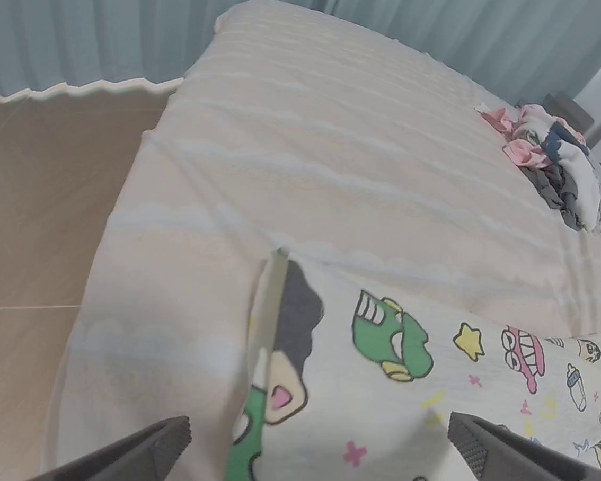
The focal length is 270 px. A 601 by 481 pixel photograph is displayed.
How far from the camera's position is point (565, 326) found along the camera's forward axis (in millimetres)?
187

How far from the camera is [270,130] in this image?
0.768 feet

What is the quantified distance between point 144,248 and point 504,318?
0.248 m

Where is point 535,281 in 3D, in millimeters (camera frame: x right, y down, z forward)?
(230, 32, 213)

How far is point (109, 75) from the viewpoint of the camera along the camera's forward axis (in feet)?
3.299

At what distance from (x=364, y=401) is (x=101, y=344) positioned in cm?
11.8

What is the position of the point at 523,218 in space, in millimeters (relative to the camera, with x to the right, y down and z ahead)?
(277, -37, 285)

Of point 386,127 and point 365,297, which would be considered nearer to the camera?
point 365,297

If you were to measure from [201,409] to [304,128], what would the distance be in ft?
0.771

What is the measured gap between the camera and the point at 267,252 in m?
0.151

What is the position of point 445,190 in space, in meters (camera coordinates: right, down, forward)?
(0.144, -0.054, 0.255)

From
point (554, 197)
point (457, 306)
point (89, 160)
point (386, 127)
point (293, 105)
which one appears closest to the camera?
point (457, 306)

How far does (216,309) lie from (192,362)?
0.027 meters

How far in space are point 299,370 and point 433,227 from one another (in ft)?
0.576

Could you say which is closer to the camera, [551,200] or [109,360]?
[109,360]

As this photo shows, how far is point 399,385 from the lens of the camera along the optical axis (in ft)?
0.306

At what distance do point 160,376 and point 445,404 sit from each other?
0.122m

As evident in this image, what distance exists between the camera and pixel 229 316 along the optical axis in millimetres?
123

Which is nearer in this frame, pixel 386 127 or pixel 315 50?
pixel 386 127

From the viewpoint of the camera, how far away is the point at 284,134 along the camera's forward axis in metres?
0.235

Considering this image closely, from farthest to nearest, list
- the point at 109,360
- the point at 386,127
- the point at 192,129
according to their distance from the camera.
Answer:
the point at 386,127, the point at 192,129, the point at 109,360

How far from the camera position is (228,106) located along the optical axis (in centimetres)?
24.7

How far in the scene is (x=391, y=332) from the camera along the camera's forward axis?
0.112 meters
